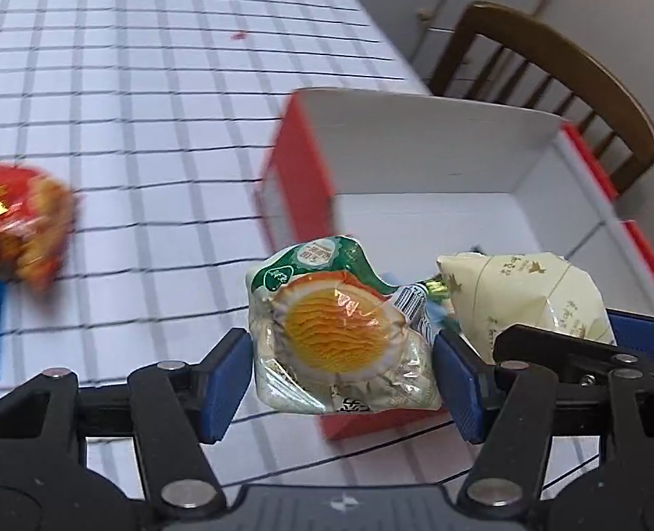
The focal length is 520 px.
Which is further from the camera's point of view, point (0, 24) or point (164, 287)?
point (0, 24)

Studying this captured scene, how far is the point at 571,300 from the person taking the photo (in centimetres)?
17.5

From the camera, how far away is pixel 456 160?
46.2cm

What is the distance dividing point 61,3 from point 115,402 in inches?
22.64

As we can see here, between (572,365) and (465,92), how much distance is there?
103.8cm

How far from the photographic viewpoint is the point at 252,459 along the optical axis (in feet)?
1.006

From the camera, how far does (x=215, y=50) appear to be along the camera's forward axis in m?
0.522

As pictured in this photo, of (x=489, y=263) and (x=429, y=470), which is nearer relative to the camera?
(x=489, y=263)

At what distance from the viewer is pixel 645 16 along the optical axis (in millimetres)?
833

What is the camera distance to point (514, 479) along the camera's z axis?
65 millimetres

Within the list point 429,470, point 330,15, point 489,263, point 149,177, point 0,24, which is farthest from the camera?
point 330,15

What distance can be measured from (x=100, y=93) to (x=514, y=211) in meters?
0.429

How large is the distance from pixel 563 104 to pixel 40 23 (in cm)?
89.0

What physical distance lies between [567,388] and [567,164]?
41.7 cm

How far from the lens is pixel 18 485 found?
2.28 inches

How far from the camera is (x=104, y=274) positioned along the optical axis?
1.119ft

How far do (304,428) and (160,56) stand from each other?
389 millimetres

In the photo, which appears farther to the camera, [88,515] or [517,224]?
[517,224]

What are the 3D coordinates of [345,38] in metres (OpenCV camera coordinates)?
(0.022, -0.286, 0.616)

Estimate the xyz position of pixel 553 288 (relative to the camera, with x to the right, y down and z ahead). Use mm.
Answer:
(82, 10, 178)

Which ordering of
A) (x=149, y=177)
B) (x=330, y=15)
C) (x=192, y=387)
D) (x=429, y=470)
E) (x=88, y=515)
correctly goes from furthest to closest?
(x=330, y=15), (x=149, y=177), (x=429, y=470), (x=192, y=387), (x=88, y=515)

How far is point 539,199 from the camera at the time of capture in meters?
0.498

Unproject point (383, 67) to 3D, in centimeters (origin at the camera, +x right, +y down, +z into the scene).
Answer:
(6.8, -23.9, 60.0)
